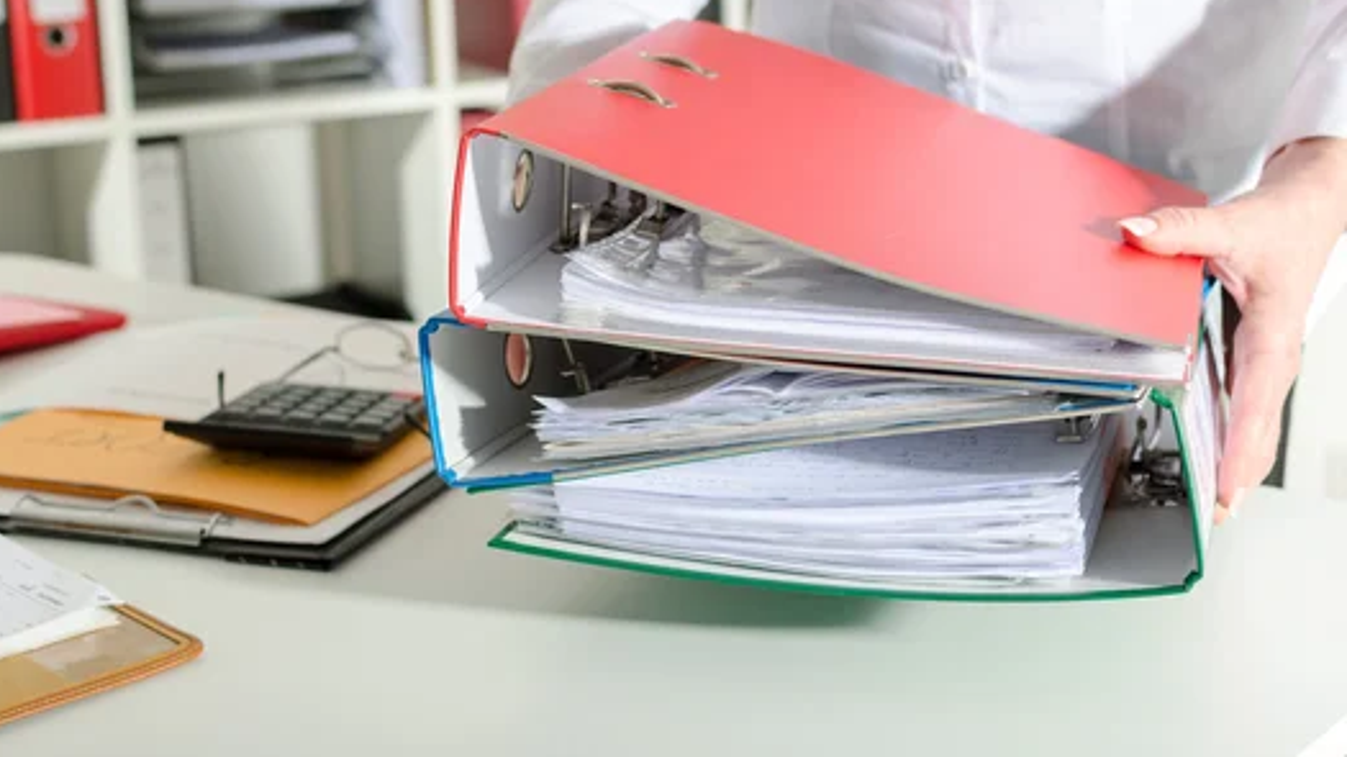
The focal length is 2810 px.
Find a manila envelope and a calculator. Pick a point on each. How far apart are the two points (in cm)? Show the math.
Manila envelope: at (165, 468), depth ≈ 150.1 cm
Calculator: at (306, 422), depth ≈ 150.5 cm
Difference across the image ≈ 7.9 cm
Depth difference = 150.5 − 150.1 = 0.4 cm
Straight-line distance = √(difference across the image² + depth difference²) = √(7.9² + 0.4²) = 7.9 cm
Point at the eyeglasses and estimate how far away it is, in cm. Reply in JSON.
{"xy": [357, 355], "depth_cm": 171.2}
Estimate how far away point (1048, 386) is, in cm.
121.4
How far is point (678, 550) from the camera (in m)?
1.32
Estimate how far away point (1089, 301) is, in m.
1.22
